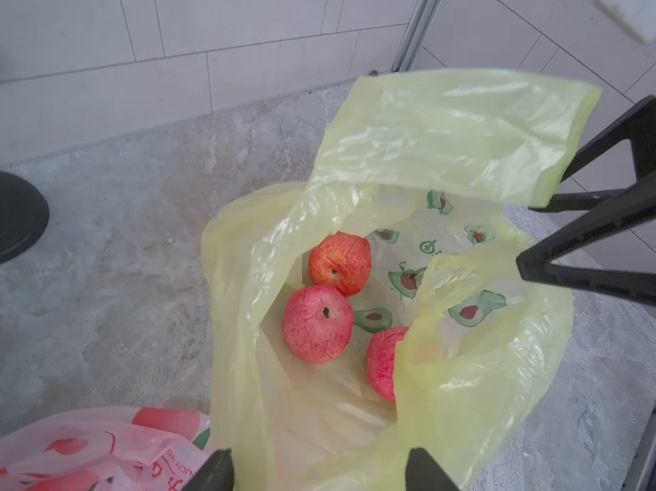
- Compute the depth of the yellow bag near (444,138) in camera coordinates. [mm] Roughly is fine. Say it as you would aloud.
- one hundred twenty-five millimetres
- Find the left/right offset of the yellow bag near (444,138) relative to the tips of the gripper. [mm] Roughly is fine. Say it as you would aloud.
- forty-nine millimetres to the right
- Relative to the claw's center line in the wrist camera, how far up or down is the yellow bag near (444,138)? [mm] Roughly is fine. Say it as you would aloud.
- eighty millimetres up
